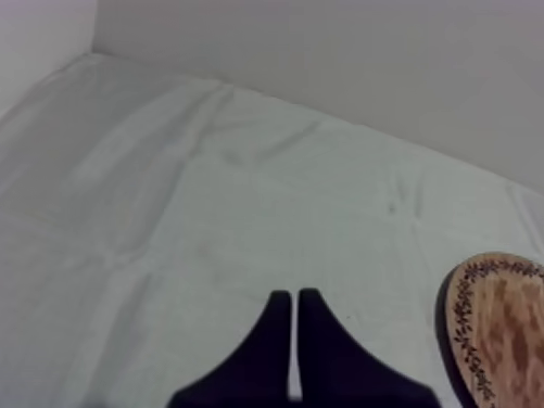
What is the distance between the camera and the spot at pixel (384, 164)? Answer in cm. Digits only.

56.4

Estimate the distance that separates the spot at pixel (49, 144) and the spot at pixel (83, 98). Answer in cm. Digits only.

12.0

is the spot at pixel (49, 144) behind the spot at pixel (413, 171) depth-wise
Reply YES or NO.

NO.

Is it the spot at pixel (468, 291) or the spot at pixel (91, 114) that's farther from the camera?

spot at pixel (91, 114)

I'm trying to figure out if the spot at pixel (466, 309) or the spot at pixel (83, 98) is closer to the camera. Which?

spot at pixel (466, 309)

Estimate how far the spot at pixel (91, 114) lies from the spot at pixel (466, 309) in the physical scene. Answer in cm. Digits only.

49.6

